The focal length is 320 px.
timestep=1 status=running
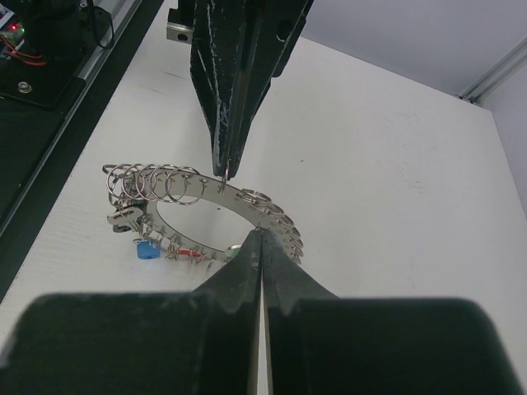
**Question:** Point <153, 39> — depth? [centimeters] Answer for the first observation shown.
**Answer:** ~48.8 cm

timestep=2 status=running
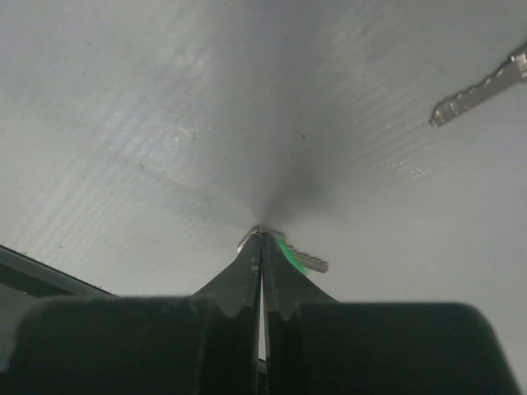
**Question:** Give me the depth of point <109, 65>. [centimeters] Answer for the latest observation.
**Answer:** ~10.3 cm

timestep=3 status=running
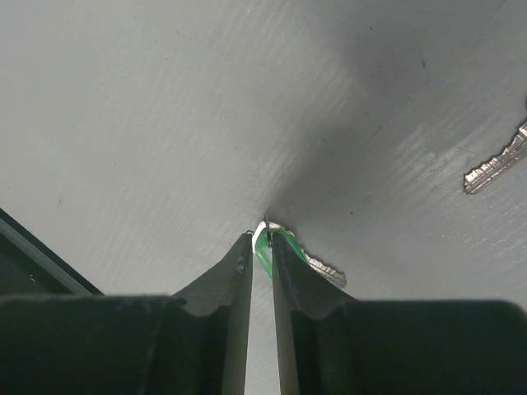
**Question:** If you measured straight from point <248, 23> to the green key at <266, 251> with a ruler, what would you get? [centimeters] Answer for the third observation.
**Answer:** ~10.5 cm

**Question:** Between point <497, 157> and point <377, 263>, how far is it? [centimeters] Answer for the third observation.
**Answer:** ~6.6 cm

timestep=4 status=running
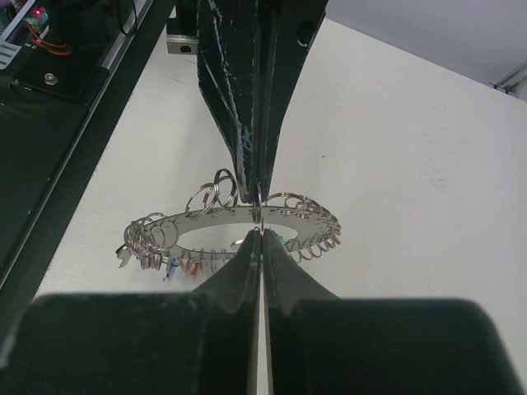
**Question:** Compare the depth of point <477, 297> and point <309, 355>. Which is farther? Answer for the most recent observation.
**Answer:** Point <477, 297>

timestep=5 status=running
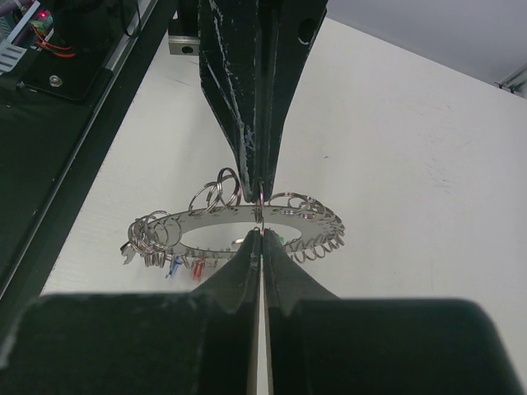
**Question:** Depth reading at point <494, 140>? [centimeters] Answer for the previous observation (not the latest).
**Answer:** ~57.4 cm

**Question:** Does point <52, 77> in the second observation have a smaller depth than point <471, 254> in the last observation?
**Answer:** Yes

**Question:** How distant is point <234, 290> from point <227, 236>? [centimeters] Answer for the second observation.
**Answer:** ~8.3 cm

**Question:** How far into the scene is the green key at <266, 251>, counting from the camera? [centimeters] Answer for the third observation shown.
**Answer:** ~16.7 cm

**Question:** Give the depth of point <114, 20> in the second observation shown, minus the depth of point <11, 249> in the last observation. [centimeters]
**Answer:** -21.7 cm

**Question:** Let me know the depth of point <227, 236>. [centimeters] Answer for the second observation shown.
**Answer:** ~16.3 cm

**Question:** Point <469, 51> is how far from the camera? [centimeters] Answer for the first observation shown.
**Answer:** ~67.0 cm

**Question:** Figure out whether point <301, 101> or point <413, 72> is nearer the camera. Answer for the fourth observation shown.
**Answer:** Point <301, 101>

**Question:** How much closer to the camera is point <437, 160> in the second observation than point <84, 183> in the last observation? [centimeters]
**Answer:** 22.8 cm

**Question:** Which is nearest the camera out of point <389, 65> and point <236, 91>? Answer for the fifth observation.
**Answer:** Point <236, 91>

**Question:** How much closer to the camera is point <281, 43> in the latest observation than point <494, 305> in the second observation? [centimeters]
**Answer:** 8.0 cm

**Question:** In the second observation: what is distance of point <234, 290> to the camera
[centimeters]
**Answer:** ~8.1 cm

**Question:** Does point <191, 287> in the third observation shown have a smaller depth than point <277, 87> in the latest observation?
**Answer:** Yes

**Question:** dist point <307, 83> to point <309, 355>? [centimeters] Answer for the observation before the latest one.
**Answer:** ~51.4 cm

